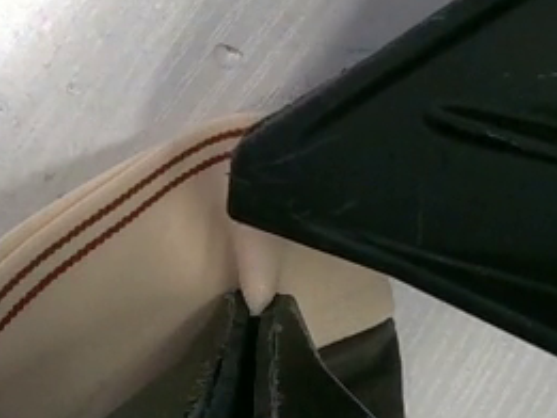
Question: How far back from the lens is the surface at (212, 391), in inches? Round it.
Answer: roughly 4 inches

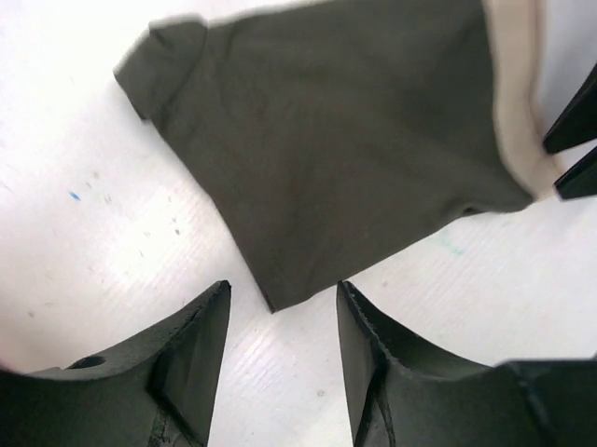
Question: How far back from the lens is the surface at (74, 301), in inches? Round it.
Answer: roughly 9 inches

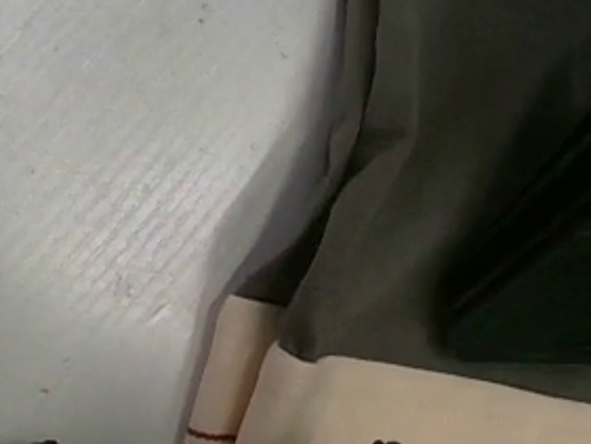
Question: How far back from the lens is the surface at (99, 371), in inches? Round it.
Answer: roughly 6 inches

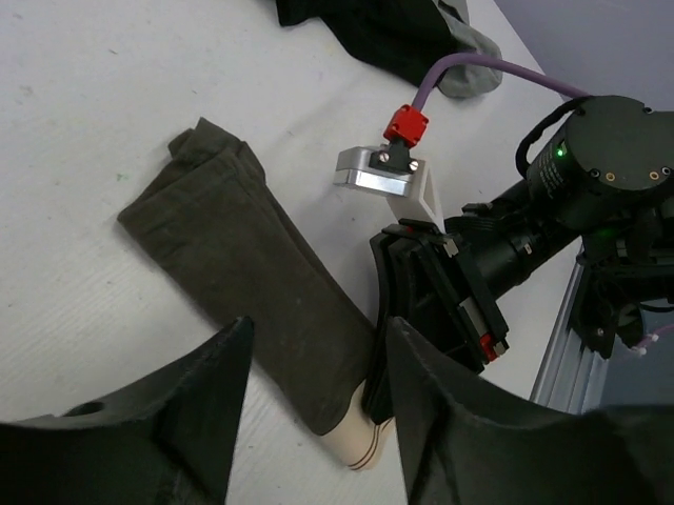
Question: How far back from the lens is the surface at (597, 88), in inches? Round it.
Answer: roughly 25 inches

